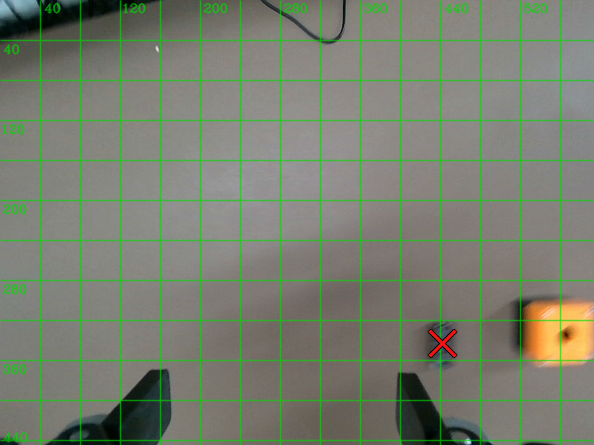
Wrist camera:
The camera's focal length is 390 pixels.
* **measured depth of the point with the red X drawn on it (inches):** 22
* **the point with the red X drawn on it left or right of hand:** right
